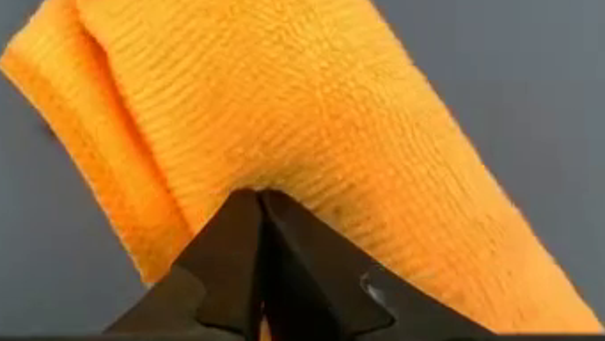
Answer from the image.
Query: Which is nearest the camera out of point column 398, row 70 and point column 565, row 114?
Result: point column 398, row 70
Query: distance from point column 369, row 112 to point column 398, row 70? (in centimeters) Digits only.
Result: 1.0
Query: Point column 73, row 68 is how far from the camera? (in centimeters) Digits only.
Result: 10.4
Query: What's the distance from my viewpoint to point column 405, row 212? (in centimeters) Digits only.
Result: 10.2
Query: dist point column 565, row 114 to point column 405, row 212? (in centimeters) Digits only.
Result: 6.5
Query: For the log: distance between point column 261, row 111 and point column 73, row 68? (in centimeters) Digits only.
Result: 3.8
